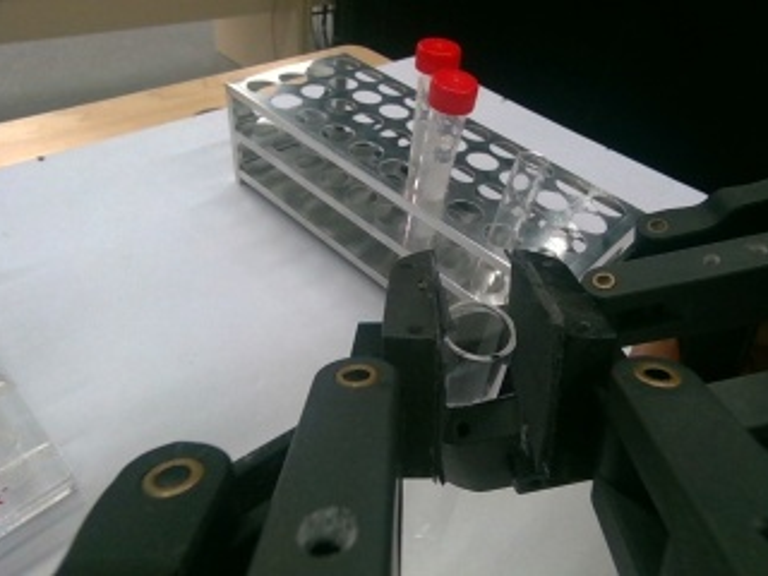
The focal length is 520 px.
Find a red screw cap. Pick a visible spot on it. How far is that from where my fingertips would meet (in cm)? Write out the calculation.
Where the fingertips would meet: pixel (466, 297), depth ≈ 11.2 cm
Red screw cap: pixel (452, 82), depth ≈ 21.9 cm
Forward = object depth − fingertip depth = 21.9 − 11.2 = 10.7 cm
Right of the fingertips ≈ 0.4 cm
Down from the fingertips ≈ -8.8 cm
Straight-line distance = √(forward² + right² + down²) = √(10.7² + 0.4² + (-8.8)²) = 13.9 cm
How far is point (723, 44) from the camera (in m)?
0.838
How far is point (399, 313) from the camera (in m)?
0.084
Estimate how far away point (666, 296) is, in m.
0.118
